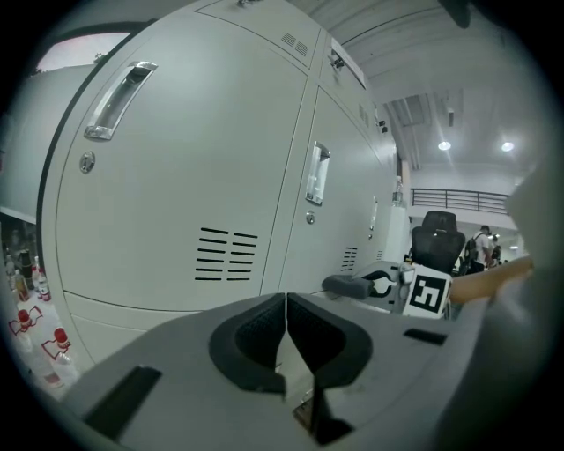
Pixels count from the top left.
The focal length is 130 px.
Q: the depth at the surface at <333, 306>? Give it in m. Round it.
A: Approx. 0.08 m.
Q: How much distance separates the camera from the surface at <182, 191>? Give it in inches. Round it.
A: Approx. 4 in.
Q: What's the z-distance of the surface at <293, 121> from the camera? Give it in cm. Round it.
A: Approx. 17 cm.
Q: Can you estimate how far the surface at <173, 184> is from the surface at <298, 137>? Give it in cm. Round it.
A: Approx. 18 cm.
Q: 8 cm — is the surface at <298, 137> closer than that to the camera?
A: No.
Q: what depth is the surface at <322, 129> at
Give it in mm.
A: Approx. 206 mm.
